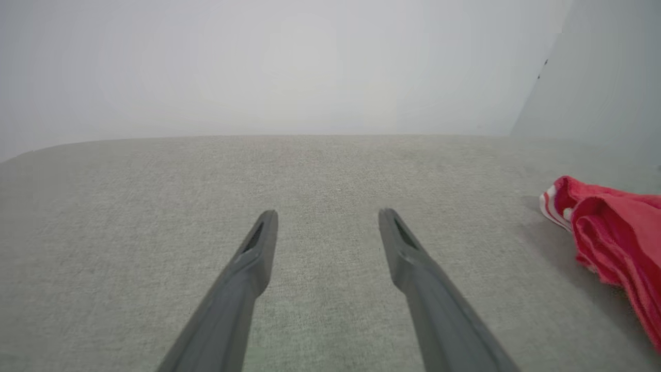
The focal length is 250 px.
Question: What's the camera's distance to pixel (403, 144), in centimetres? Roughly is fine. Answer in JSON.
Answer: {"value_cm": 38}

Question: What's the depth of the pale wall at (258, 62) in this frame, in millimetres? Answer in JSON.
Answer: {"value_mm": 482}

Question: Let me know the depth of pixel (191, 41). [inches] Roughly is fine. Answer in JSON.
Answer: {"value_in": 17}

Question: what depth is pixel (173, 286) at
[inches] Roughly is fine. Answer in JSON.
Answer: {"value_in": 7}

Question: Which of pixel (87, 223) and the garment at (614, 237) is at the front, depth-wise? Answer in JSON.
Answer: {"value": "garment at (614, 237)"}

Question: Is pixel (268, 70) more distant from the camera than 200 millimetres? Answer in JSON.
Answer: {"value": true}

